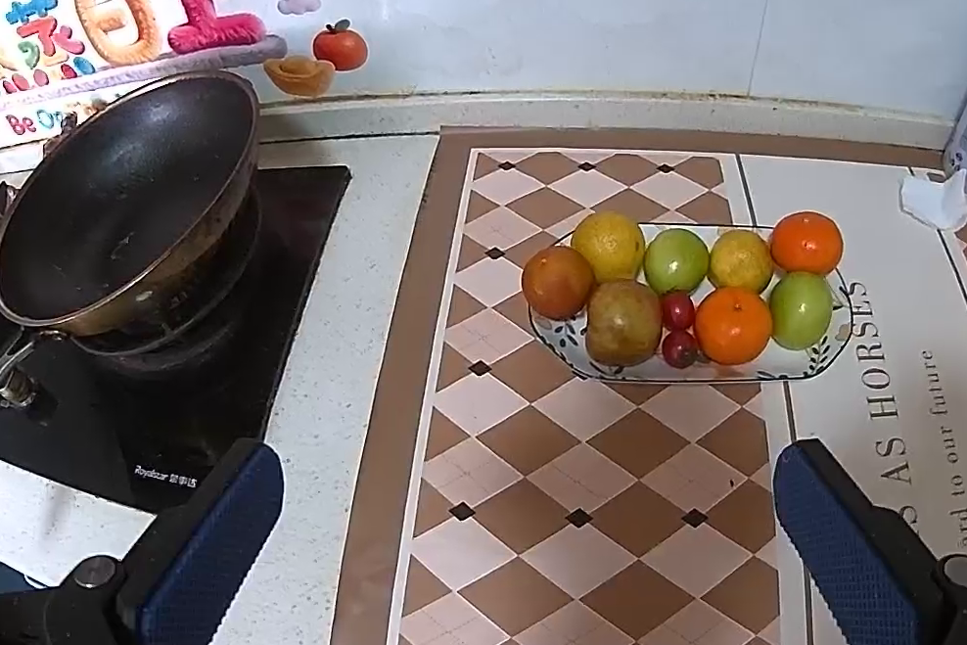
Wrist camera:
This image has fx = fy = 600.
How broad is the brown fruit at (556, 280)? Use inches. Answer in a sentence. The real-world width of the brown fruit at (556, 280) is close to 2.1 inches.
how far is the lemon at (610, 241) from the plate at (561, 334) in real life
Use inches. Answer in a sentence. Going straight from the plate at (561, 334) to the lemon at (610, 241) covers 3.3 inches.
